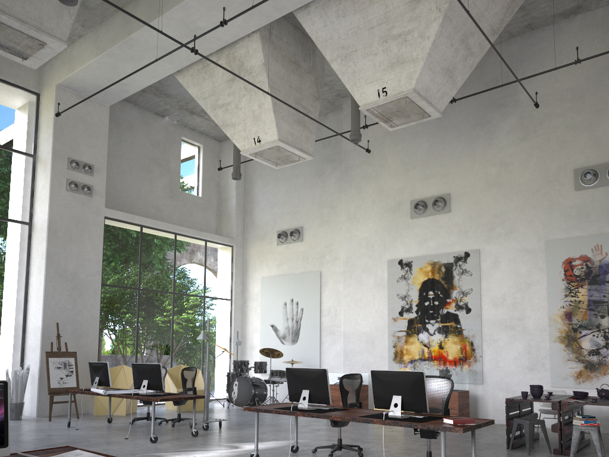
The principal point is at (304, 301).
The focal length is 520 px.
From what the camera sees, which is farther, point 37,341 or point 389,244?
point 389,244

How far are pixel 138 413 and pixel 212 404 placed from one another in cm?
262

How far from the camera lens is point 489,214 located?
1175 centimetres

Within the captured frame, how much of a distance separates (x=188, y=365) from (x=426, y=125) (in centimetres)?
2607

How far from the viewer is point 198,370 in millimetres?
13995

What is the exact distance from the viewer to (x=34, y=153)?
12.7 meters

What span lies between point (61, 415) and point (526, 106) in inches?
495

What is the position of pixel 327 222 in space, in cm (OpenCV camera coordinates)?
(68, -228, 1513)

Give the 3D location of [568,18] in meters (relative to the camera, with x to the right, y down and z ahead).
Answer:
(5.59, -5.97, 11.04)

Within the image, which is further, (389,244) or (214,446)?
(389,244)

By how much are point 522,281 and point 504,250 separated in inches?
31.3

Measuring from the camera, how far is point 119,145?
14604 millimetres

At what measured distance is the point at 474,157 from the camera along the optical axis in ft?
39.6

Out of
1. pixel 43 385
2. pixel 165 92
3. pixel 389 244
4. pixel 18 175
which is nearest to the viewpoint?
pixel 43 385

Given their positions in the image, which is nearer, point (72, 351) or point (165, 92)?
point (72, 351)

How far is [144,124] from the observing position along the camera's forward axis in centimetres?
1531

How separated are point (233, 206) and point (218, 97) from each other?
578 centimetres

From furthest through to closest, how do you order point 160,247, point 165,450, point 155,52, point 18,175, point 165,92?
point 160,247, point 18,175, point 165,92, point 155,52, point 165,450

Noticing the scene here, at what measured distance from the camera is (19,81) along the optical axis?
12.6 metres

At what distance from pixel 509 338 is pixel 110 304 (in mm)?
23169

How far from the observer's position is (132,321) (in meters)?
29.8

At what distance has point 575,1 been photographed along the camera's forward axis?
10520 mm

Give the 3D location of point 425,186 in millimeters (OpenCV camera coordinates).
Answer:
(2963, -2805, 12787)
